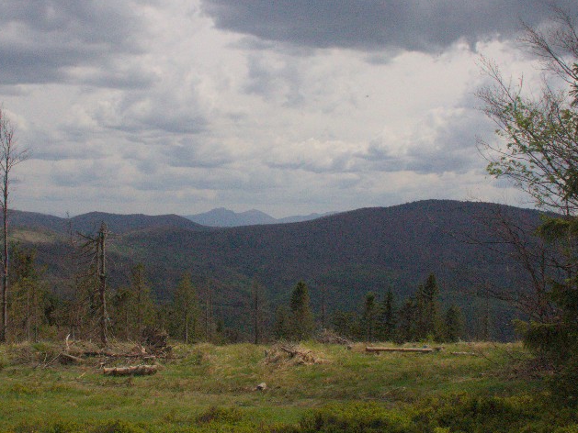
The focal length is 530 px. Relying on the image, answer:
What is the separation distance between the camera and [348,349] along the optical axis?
19.5 meters

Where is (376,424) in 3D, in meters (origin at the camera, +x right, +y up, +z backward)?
(1.21, -2.97, -7.83)

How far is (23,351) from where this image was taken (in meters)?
19.5

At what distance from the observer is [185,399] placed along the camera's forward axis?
1367 cm

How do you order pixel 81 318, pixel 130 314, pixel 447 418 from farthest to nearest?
1. pixel 130 314
2. pixel 81 318
3. pixel 447 418

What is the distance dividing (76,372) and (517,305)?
13802mm

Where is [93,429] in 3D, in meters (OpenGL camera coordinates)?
(-3.67, -4.00, -9.62)

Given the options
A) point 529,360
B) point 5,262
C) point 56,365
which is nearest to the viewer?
point 529,360

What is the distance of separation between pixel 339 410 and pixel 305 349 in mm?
9662

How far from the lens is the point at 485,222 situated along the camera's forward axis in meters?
14.9

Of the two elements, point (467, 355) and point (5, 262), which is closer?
point (467, 355)

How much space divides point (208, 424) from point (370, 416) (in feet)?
11.3

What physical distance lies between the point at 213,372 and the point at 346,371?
4331 millimetres

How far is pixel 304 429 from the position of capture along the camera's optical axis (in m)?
7.78

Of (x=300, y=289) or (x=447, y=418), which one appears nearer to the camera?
(x=447, y=418)

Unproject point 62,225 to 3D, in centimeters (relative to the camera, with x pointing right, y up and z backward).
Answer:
(-1619, -63, -3628)

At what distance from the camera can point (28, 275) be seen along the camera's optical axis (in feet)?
173

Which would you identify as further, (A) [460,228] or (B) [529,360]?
(A) [460,228]

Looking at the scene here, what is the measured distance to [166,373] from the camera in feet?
56.5

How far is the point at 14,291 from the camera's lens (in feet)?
151

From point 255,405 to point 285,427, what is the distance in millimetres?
5065

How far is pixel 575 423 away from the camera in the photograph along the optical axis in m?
6.51

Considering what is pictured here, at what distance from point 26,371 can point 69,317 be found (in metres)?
34.5
